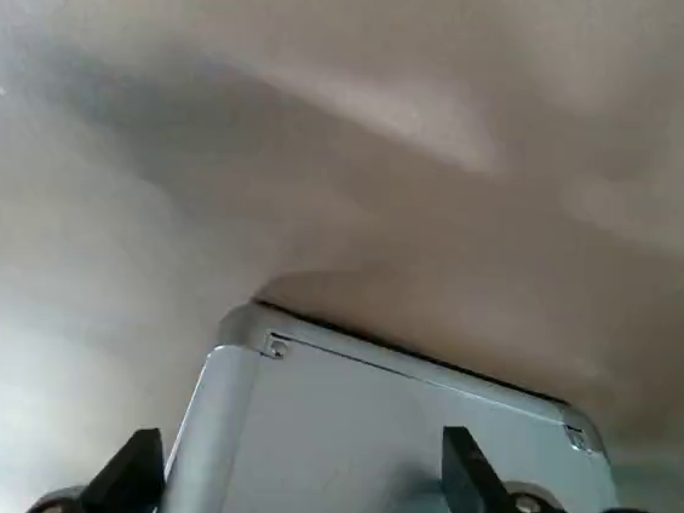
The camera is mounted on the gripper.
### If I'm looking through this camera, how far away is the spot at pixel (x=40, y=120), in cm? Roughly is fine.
13

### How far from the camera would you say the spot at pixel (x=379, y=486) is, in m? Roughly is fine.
0.14

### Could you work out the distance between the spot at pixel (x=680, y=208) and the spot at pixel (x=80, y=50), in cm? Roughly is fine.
16

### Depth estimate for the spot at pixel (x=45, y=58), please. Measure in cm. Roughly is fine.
12

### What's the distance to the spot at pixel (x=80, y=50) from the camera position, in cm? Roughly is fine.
12

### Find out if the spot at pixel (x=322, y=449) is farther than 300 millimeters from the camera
Nope

